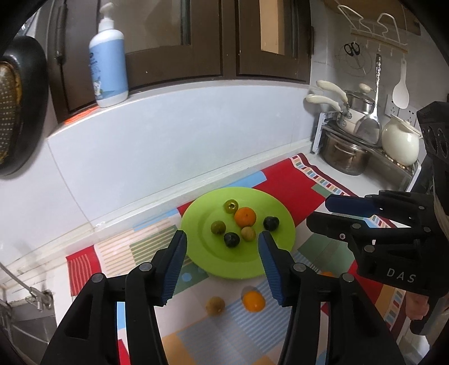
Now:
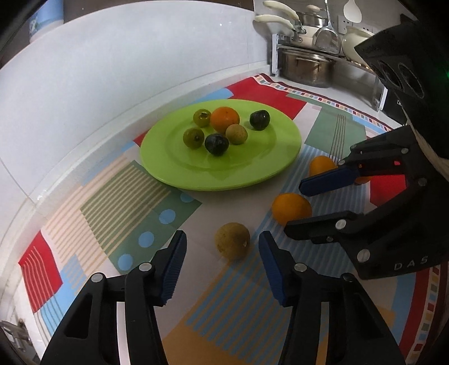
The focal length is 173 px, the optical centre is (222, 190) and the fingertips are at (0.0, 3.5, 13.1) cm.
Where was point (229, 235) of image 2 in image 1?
[212, 304]
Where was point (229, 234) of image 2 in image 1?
[212, 303]
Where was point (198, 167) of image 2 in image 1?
[213, 252]
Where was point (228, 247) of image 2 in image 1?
[210, 308]
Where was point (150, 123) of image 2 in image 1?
[193, 197]
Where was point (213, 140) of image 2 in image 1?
[229, 238]
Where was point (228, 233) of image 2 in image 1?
[212, 303]
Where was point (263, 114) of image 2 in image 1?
[274, 221]
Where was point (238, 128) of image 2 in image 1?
[249, 231]
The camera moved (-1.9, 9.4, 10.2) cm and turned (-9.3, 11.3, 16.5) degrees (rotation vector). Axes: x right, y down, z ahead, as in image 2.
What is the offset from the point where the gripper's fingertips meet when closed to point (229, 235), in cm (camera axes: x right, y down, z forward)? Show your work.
In image 1: (212, 304)
Lens distortion: too large to triangulate
Depth: about 12.1 cm
Right of the camera = (x - centre x) * depth / focal length = (229 - 222) * 12.1 / 173 = 0.5 cm
Down from the camera = (y - centre y) * depth / focal length = (235 - 190) * 12.1 / 173 = 3.1 cm
From the fingertips = (right, down, depth) - fingertips = (0.5, 3.1, 12.1) - (0.0, 3.5, 13.1) = (0.5, -0.4, -1.0) cm
Is that point where the fingertips would close? yes
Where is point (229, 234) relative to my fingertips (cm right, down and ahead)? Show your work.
In image 1: (212, 303)
Lens distortion: too large to triangulate
Depth: about 12.1 cm
Right of the camera = (x - centre x) * depth / focal length = (229 - 222) * 12.1 / 173 = 0.5 cm
Down from the camera = (y - centre y) * depth / focal length = (234 - 190) * 12.1 / 173 = 3.1 cm
From the fingertips = (right, down, depth) - fingertips = (0.5, 3.1, 12.1) - (0.0, 3.5, 13.1) = (0.5, -0.4, -1.0) cm
Is that point where the fingertips would close? yes
